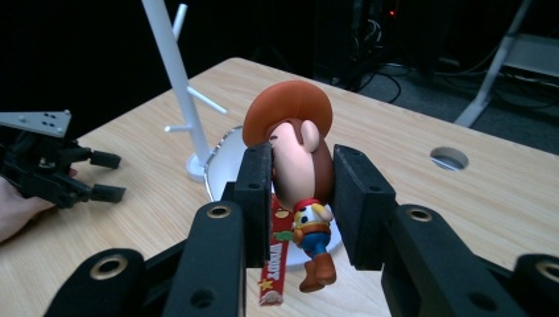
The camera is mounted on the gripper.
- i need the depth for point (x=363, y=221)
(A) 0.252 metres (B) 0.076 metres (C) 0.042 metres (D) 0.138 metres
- B
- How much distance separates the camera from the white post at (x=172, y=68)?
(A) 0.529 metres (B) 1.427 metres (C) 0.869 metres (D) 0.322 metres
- D
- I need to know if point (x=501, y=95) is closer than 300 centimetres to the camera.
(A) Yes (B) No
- A
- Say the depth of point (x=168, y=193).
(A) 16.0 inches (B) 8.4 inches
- A
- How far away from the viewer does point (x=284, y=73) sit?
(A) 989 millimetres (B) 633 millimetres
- B
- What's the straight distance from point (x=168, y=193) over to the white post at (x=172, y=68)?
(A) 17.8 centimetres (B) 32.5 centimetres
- A
